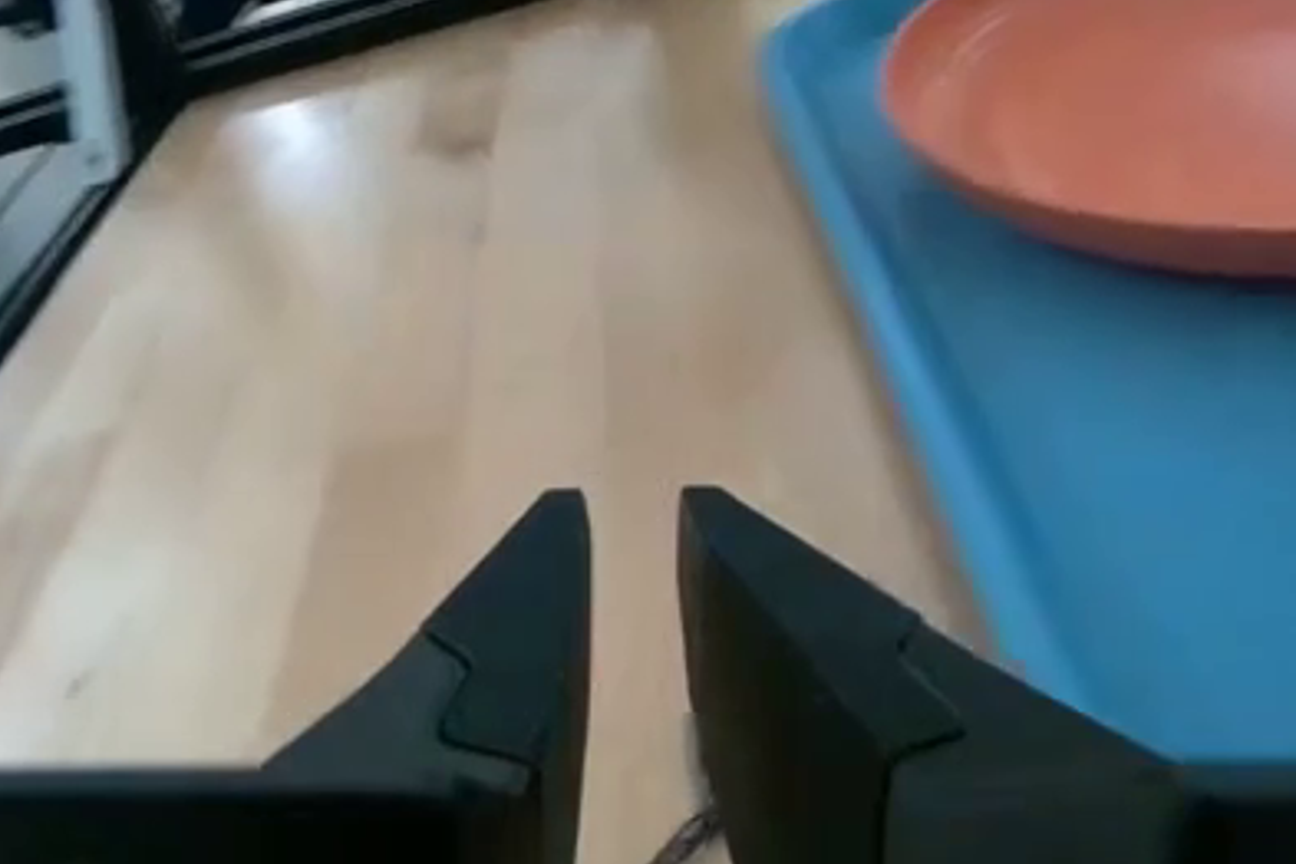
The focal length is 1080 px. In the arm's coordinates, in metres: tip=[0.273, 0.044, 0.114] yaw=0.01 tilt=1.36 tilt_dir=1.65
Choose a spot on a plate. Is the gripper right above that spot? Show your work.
Plate: at (1258, 87)
Spot straight below the gripper: below the image
Offset right in the image ≈ 0.205 m
Offset up in the image ≈ 0.267 m
Image right, in the arm's axes = (cos(yaw), sin(yaw)) = (cos(0.01), sin(0.01)) = (1.000, 0.010)
Image up, in the arm's axes = (-sin(yaw), cos(yaw)) = (-0.010, 1.000)
Move = offset right × image right + offset up × image up = 0.205 × (1.000, 0.010) + 0.267 × (-0.010, 1.000) = (0.202, 0.269) m
New position = tip + move = (0.273, 0.044) + (0.202, 0.269) = (0.475, 0.313) m
Length of the move = √(0.202² + 0.269²) = 0.336 m
Lined up (within 0.02 m)? 0.336 ≥ 0.02, so no
